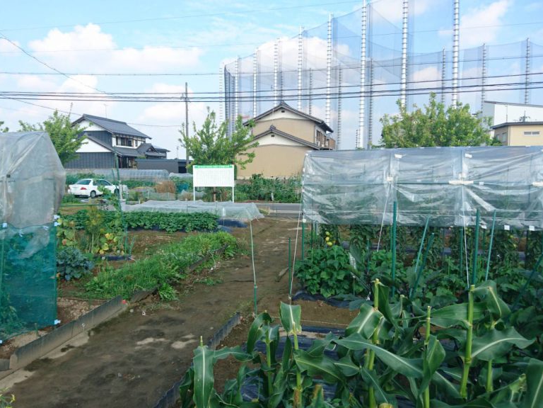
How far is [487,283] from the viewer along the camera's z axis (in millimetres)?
2879

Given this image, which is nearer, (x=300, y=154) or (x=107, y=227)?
(x=107, y=227)

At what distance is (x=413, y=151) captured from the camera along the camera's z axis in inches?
338

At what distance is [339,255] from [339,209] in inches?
61.8

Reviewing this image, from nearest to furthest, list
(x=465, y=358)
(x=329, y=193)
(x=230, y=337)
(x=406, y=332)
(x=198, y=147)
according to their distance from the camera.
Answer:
(x=465, y=358) → (x=406, y=332) → (x=230, y=337) → (x=329, y=193) → (x=198, y=147)

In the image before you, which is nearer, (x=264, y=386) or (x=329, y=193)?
(x=264, y=386)

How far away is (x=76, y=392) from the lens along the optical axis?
170 inches

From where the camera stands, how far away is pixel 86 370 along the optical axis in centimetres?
479

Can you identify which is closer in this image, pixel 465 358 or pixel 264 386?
pixel 465 358

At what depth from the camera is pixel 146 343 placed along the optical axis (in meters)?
5.63

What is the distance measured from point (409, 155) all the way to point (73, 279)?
23.7 feet

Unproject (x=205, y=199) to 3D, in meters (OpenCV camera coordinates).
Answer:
(-3.76, -0.26, 22.63)

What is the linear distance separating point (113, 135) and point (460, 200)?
3983 centimetres

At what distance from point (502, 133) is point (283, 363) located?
121 ft

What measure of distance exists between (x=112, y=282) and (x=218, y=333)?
9.69 feet

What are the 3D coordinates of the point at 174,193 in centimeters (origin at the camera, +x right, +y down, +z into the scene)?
(-595, -63, 2442)

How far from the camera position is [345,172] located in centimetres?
865

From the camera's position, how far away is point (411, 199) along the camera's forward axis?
810 centimetres

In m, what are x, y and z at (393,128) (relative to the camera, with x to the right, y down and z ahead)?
(8.37, -5.19, 28.29)

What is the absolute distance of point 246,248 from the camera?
12.1 meters

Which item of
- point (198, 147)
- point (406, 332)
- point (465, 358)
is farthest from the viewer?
point (198, 147)

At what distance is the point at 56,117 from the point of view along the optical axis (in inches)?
1061

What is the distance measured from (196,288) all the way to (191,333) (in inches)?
91.0
